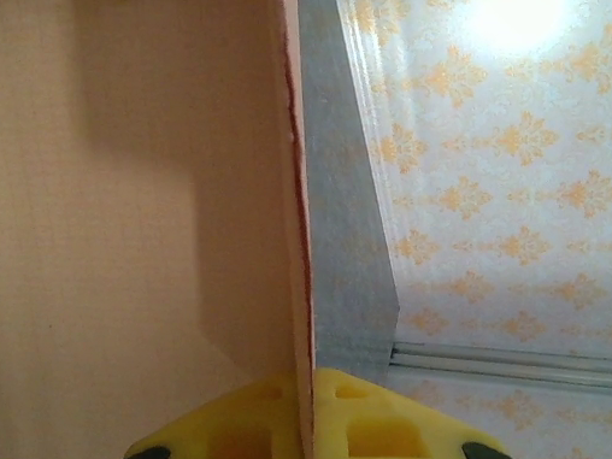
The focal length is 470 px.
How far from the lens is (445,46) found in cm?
42.0

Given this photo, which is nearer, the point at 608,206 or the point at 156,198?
the point at 156,198

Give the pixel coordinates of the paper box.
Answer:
(100, 229)

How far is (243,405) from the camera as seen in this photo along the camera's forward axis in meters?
0.076

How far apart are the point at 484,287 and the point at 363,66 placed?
1.063ft

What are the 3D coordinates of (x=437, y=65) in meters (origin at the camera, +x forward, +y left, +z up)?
(0.433, -0.123, 0.153)

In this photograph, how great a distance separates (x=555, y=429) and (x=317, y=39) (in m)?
0.547

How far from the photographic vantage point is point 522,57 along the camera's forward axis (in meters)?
0.407

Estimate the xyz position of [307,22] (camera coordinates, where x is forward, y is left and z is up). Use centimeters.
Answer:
(35.5, -0.1, 15.9)

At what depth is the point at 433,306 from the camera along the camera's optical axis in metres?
0.649

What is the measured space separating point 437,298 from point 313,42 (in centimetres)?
39.9

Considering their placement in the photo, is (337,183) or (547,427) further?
(547,427)

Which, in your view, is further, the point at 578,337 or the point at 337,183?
the point at 578,337

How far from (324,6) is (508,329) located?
1.579 ft

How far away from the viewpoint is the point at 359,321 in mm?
482

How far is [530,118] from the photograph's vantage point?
0.441 m

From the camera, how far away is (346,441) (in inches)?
2.65

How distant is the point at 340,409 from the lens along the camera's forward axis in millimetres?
74
